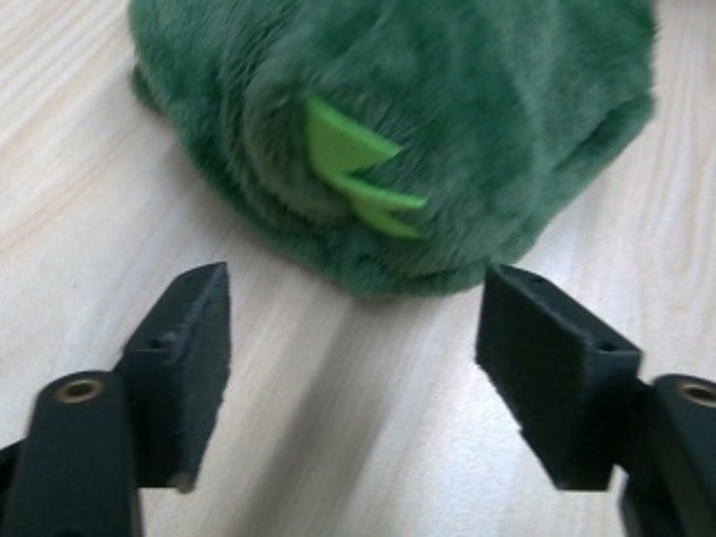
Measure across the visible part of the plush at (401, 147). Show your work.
Real span ≈ 12.1 cm
Opposite edges: (186, 147), (623, 147)
Span in the image = 623 - 186 = 437 px
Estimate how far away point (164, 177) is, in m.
0.159
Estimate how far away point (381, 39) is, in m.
0.104
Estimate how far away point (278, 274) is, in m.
0.149
